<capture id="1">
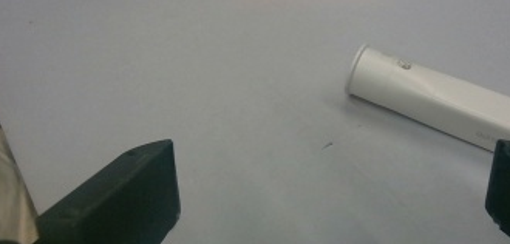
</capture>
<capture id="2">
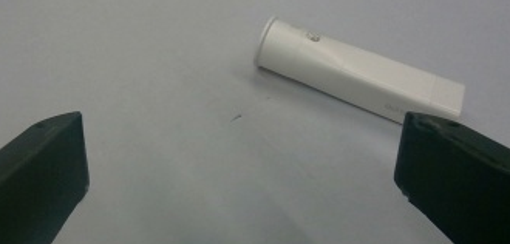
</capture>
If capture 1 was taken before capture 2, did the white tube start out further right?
yes
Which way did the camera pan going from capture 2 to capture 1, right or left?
left
